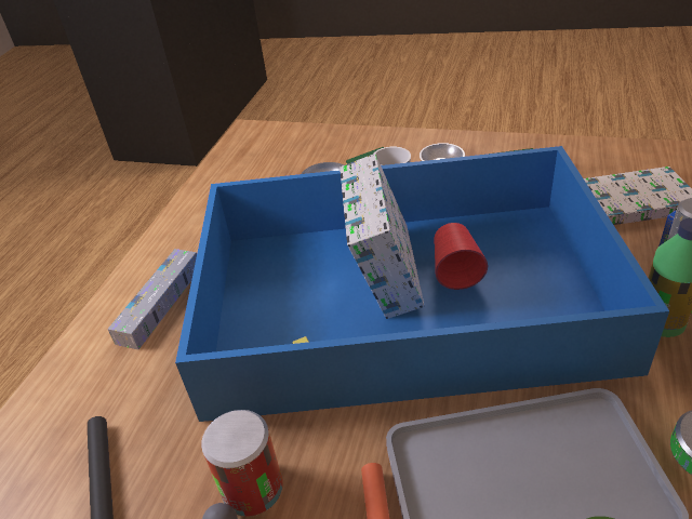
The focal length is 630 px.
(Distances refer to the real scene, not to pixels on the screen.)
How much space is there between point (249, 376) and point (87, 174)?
6.905 feet

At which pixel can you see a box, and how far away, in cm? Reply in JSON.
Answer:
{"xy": [380, 237], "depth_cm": 84.6}

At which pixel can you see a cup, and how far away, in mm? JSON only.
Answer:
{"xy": [457, 264], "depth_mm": 1013}

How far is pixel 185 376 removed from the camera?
777 mm

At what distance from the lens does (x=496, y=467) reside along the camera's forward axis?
743 millimetres

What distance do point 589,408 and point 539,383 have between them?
2.68 inches

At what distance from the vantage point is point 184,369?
2.520ft

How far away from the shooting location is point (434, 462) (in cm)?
75.6

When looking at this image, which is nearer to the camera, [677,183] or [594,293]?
[594,293]

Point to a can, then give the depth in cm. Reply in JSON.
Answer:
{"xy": [243, 462], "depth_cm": 65.9}

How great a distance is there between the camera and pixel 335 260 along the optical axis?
41.94 inches

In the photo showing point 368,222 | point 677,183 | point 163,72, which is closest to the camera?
point 368,222

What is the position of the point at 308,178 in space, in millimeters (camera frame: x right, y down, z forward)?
(-63, -136, 1059)

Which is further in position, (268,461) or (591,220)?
(591,220)

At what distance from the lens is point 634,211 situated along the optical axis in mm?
1064

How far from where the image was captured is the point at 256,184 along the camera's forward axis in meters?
1.060

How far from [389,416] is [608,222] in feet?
1.365

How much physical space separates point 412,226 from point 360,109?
5.941ft

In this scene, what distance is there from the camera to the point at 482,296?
966mm

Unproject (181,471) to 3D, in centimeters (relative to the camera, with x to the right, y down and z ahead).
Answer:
(-20.6, 26.5, 78.0)
